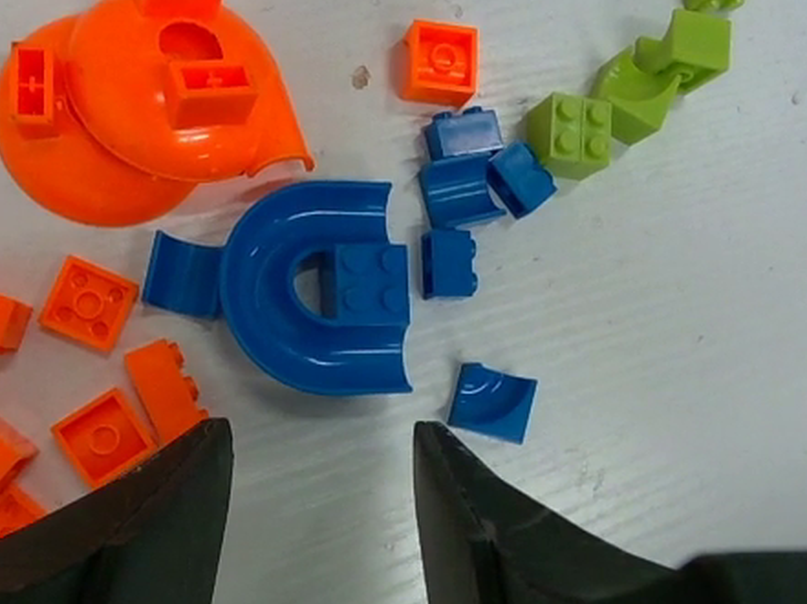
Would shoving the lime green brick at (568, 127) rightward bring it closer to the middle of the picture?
No

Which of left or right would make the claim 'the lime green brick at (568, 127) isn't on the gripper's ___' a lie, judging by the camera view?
Right

